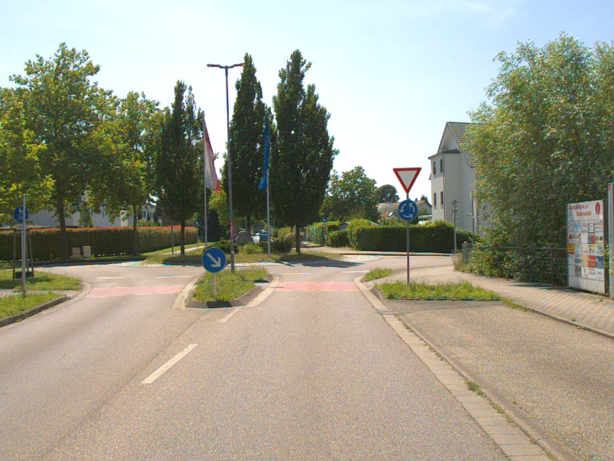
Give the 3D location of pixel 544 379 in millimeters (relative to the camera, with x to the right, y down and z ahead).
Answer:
(2594, 1554, 7971)

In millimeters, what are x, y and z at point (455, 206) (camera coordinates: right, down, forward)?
(13336, -2032, 65690)

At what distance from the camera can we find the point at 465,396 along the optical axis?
732 cm

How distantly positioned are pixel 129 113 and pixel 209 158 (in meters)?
20.1

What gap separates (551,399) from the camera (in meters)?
7.00

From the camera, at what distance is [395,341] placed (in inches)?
443

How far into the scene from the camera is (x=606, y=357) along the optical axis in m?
9.07

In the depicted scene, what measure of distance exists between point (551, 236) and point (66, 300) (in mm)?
14400

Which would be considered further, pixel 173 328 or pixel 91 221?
pixel 91 221

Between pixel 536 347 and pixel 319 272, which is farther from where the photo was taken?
pixel 319 272

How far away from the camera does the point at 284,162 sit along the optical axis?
42215 mm

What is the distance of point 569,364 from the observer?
28.8 feet

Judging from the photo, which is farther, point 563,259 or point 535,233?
point 535,233

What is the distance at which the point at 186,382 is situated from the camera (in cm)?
794

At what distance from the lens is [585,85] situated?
809 inches

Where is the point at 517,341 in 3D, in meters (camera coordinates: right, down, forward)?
(3.10, 1.55, 10.75)

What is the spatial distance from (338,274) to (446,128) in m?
40.1

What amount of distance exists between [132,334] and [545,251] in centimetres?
1412

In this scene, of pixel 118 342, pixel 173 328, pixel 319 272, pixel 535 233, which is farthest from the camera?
pixel 319 272

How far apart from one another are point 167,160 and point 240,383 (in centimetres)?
3614

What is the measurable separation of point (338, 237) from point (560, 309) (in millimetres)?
58711

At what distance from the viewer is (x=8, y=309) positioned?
649 inches

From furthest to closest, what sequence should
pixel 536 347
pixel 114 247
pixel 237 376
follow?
pixel 114 247, pixel 536 347, pixel 237 376
